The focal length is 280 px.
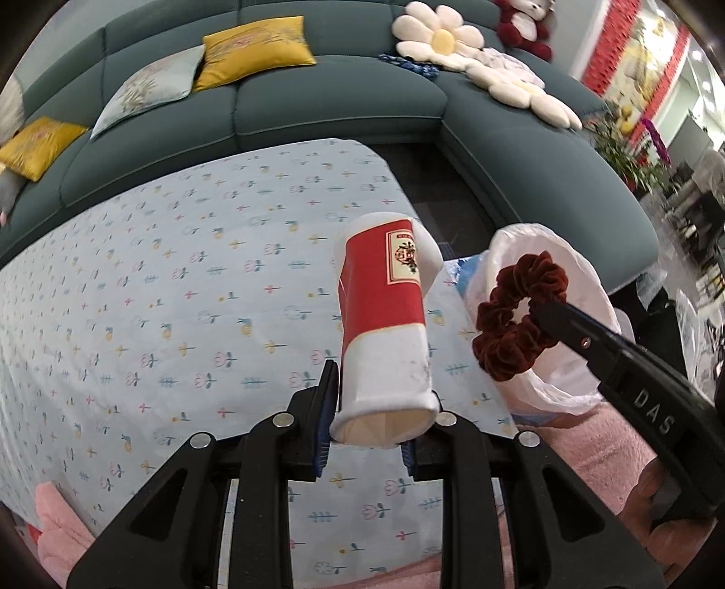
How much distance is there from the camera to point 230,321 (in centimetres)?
25.9

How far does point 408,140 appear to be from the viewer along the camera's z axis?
0.884 meters

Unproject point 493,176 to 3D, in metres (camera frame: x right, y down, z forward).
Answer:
(0.351, -0.321, 0.652)

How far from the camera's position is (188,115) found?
574 mm

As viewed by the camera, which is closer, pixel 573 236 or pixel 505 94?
pixel 573 236

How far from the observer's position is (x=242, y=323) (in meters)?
0.260

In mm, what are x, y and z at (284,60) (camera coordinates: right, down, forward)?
(-265, -778, 658)

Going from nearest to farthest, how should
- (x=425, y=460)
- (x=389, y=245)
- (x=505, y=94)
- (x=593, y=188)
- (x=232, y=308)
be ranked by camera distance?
(x=425, y=460), (x=389, y=245), (x=232, y=308), (x=593, y=188), (x=505, y=94)

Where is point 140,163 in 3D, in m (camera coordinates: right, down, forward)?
(-0.663, -0.389, 0.559)

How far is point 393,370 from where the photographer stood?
7.0 centimetres

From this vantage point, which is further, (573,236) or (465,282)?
(573,236)

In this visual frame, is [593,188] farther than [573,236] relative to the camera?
Yes

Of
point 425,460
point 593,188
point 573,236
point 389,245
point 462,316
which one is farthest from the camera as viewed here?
point 593,188

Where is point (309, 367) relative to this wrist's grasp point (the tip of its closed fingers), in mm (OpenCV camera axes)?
(-49, 31, 116)

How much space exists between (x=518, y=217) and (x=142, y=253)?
30.15 inches

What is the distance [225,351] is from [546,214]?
681mm

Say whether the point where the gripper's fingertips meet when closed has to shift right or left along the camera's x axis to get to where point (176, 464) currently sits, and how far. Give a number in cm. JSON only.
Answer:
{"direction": "left", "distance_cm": 5.2}

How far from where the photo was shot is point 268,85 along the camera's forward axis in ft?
2.104

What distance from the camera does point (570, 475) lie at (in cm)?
4.6

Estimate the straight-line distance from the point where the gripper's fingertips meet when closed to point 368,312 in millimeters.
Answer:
59

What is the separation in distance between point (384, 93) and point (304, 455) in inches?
36.83

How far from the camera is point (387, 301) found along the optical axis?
79mm

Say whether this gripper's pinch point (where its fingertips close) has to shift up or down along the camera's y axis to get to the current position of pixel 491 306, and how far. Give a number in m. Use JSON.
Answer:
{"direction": "up", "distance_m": 0.027}

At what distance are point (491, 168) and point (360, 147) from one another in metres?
0.434

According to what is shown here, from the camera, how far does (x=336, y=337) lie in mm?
264

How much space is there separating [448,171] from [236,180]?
40.07 inches

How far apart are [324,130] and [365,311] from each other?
0.831 meters
